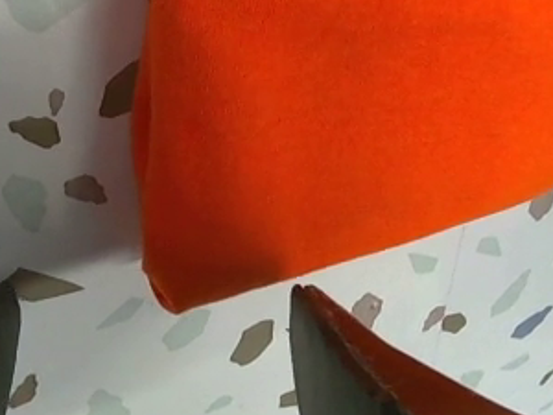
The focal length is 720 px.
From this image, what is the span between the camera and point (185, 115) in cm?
13.1

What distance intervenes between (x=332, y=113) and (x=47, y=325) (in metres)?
0.078

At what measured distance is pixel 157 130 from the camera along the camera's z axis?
131mm

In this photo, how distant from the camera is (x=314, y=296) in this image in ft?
0.442

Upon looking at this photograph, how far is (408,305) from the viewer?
0.760 ft

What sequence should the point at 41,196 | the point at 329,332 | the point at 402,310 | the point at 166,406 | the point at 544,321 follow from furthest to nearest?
the point at 544,321 > the point at 402,310 > the point at 166,406 > the point at 41,196 > the point at 329,332

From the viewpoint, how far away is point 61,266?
150 mm

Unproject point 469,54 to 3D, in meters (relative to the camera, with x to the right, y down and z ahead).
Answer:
(0.041, -0.033, 0.158)

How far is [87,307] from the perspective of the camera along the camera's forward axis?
160mm

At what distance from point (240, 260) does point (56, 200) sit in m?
0.041

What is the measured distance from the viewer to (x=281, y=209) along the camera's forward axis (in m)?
0.151

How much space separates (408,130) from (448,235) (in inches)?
2.81

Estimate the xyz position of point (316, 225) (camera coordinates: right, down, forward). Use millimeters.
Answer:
(8, 4, 159)

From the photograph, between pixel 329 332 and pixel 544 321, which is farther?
pixel 544 321

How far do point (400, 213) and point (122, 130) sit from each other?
0.069 meters

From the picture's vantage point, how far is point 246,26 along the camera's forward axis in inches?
4.98

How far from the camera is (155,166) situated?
0.441ft

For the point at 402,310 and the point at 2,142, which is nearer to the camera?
the point at 2,142

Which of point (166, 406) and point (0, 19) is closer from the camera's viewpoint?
point (0, 19)

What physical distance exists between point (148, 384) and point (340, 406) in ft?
0.309

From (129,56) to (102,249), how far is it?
0.044 m

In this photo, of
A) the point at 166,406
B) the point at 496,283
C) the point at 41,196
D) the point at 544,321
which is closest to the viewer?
the point at 41,196

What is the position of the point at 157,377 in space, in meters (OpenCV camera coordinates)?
(-0.031, 0.044, 0.186)
